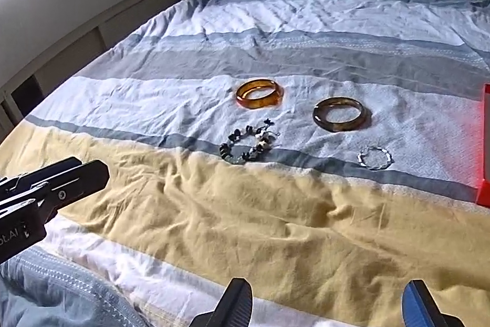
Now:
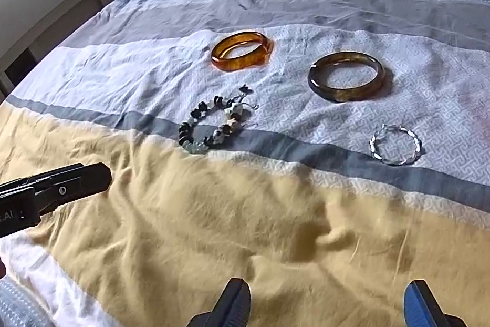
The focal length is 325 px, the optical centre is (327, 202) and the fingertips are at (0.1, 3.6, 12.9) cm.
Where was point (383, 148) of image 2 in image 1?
[366, 160]
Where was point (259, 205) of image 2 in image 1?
[289, 193]
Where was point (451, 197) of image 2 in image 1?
[411, 186]
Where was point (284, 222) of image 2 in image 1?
[306, 203]
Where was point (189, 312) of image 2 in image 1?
[246, 257]
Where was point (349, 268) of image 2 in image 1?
[349, 228]
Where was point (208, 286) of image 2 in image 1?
[260, 239]
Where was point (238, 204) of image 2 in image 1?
[274, 193]
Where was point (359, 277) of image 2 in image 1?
[356, 232]
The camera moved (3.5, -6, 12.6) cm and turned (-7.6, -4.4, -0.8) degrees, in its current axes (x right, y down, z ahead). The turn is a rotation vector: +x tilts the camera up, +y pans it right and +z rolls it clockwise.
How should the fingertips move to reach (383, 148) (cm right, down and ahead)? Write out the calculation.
Match in image 1: (366, 160)
Lens distortion: small
Without the rotation = (366, 160) rotated by (7.6, 4.4, 0.8) degrees = (394, 115)
Parallax in y = 115 - 148 = -33 px
Pixels from centre = 115 - 202 = -87 px
Depth = (focal length * move down - pixels from centre * move ahead) / parallax = (325 * (-6) - (-87) * 12.6) / (-33) = (-1950 - (-1096.2)) / (-33) = -853.8 / (-33) = 25.9 cm
Right of the camera = (x - centre x) * depth / focal length = (383 - 327) * 25.9 / 325 = 4.5 cm
Down from the camera = (y - centre y) * depth / focal length = (148 - 202) * 25.9 / 325 = -4.3 cm
Offset = (right, down, depth) - fingertips = (4.5, -4.3, 25.9) - (0.1, 3.6, 12.9) = (4.4, -7.9, 13.0) cm
If I closed now, would that point be between the fingertips? no
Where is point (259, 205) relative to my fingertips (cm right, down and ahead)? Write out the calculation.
Match in image 1: (289, 193)
Lens distortion: small
Without the rotation = (289, 193) rotated by (7.6, 4.4, 0.8) degrees = (314, 149)
Parallax in y = 149 - 205 = -56 px
Pixels from centre = 149 - 202 = -53 px
Depth = (focal length * move down - pixels from centre * move ahead) / parallax = (325 * (-6) - (-53) * 12.6) / (-56) = (-1950 - (-667.8)) / (-56) = -1282.2 / (-56) = 22.9 cm
Right of the camera = (x - centre x) * depth / focal length = (259 - 327) * 22.9 / 325 = -4.8 cm
Down from the camera = (y - centre y) * depth / focal length = (205 - 202) * 22.9 / 325 = 0.2 cm
Offset = (right, down, depth) - fingertips = (-4.8, 0.2, 22.9) - (0.1, 3.6, 12.9) = (-4.9, -3.4, 10.0) cm
If I closed now, would that point be between the fingertips? no
